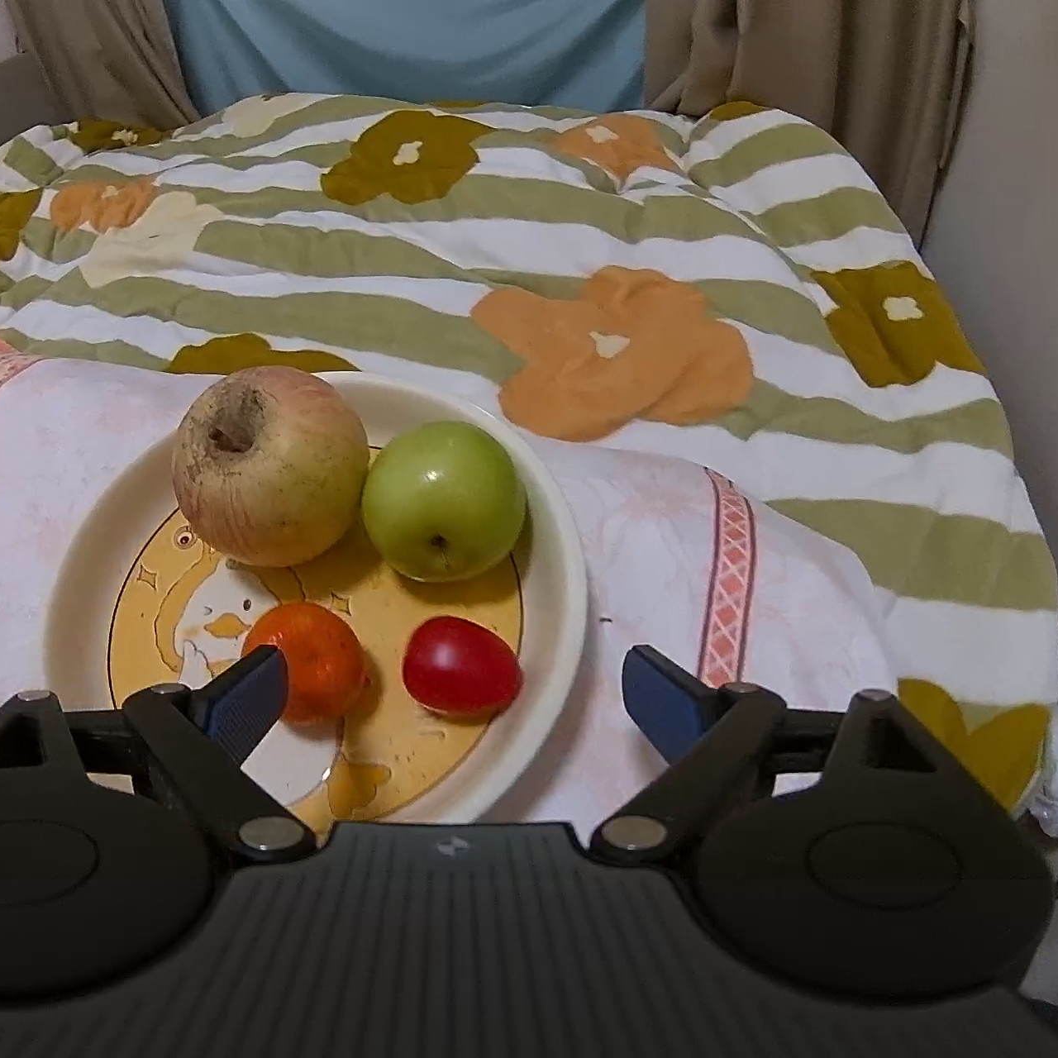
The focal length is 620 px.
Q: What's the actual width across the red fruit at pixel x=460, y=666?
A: 0.04 m.
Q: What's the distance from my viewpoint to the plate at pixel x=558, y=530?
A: 0.20 m.
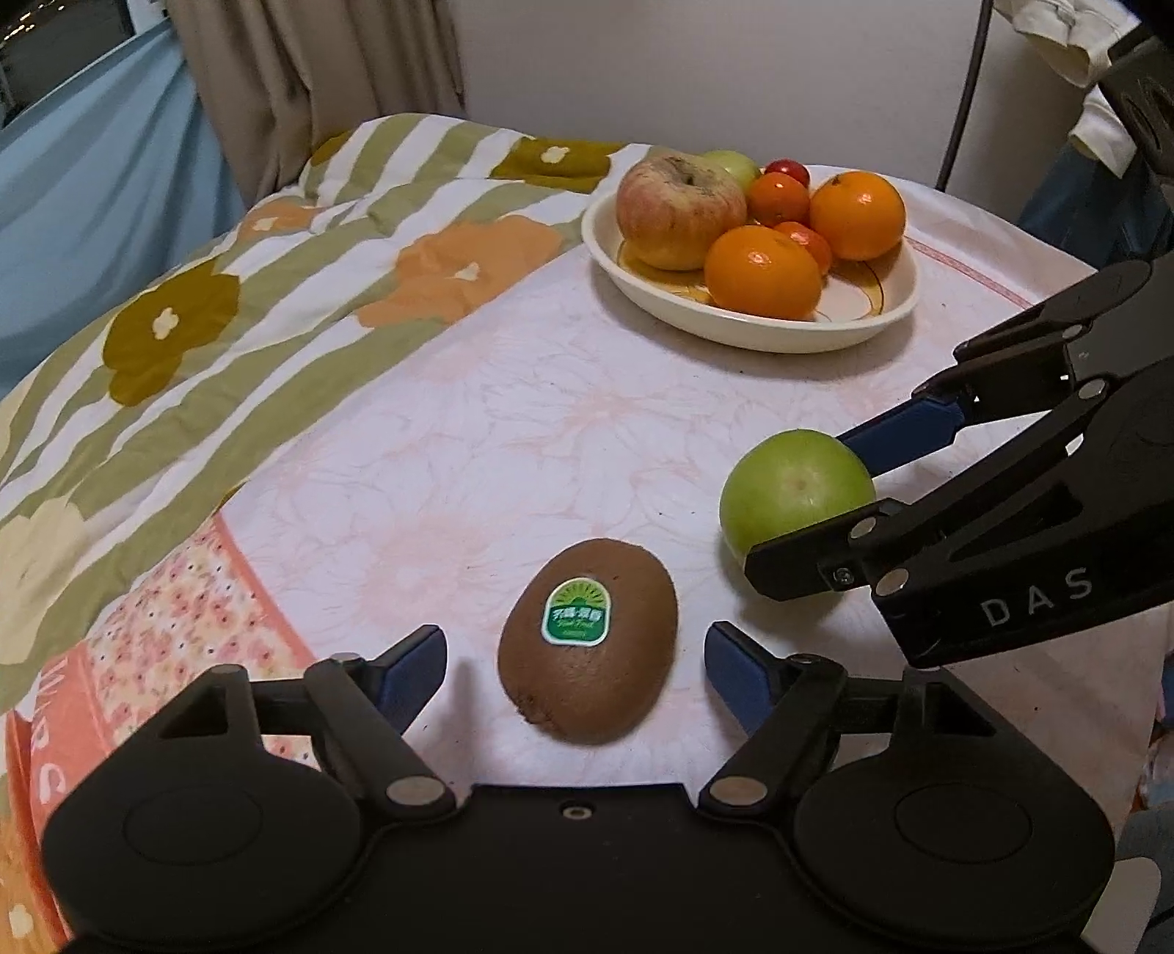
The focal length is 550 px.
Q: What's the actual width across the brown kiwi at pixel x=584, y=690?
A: 0.05 m.
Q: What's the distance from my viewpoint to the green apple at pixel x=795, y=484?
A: 0.15 m.
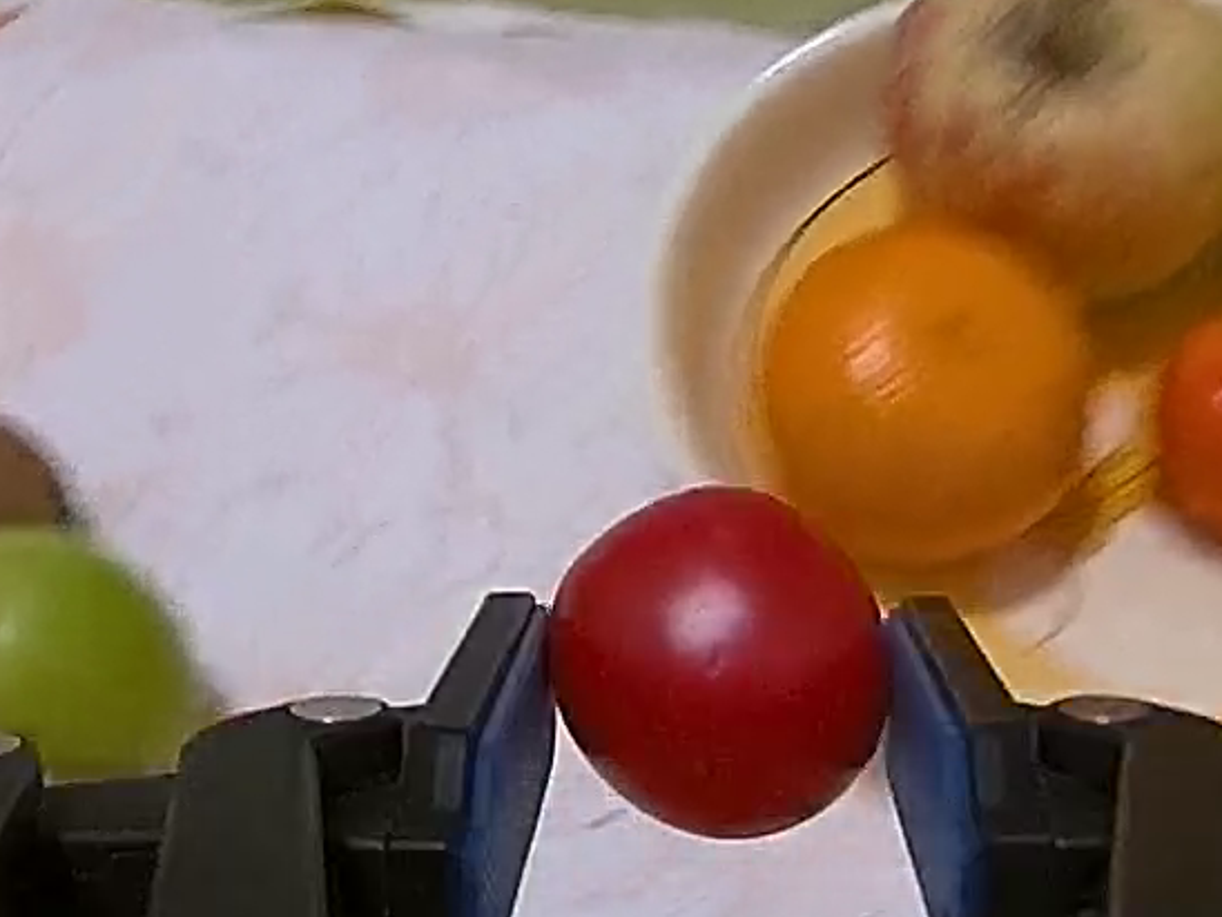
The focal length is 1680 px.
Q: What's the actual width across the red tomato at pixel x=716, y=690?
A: 0.03 m.
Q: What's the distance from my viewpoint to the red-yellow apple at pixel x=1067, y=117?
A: 0.30 m.
